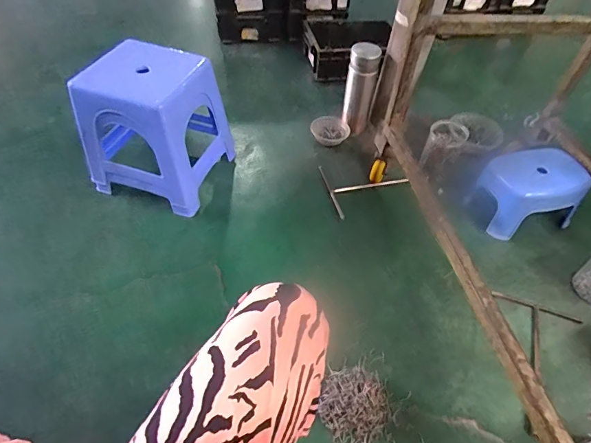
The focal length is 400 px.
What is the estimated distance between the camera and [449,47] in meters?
1.77

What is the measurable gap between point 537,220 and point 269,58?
117.9 centimetres

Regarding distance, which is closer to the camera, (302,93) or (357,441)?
(357,441)

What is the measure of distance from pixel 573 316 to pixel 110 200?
3.666 ft

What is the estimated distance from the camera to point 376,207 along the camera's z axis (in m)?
1.04

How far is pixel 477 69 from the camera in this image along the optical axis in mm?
1882

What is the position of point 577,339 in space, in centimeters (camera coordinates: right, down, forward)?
(59.5, 24.9, 81.0)

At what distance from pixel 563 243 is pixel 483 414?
54.4cm

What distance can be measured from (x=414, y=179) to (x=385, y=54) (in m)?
0.47

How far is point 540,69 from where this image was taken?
6.083 ft

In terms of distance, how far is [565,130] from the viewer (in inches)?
42.68

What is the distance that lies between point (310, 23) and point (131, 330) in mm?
1385

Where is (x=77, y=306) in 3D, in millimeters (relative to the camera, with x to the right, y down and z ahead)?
(-444, 175, 842)

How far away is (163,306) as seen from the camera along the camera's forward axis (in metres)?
0.87

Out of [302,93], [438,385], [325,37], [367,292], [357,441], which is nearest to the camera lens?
[357,441]

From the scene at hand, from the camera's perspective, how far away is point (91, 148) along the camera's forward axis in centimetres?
92.9

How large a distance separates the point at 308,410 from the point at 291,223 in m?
0.60

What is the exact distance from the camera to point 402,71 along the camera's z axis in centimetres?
92.1

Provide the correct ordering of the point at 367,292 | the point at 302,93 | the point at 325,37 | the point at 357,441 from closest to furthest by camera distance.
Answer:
the point at 357,441 < the point at 367,292 < the point at 302,93 < the point at 325,37

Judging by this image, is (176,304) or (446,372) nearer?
(446,372)

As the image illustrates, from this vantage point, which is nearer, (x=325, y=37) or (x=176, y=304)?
(x=176, y=304)

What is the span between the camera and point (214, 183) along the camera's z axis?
3.430 ft

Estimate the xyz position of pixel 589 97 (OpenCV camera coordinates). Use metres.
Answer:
(1.125, -0.474, 1.487)
